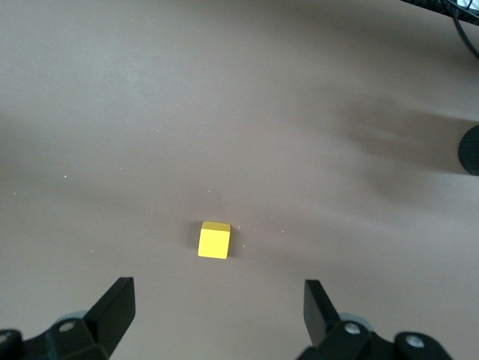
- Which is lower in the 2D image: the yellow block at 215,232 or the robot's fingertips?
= the robot's fingertips
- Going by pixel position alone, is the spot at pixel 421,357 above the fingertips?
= no
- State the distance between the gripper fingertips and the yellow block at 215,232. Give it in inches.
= 13.1
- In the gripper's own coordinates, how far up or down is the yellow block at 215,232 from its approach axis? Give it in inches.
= 2.6 down
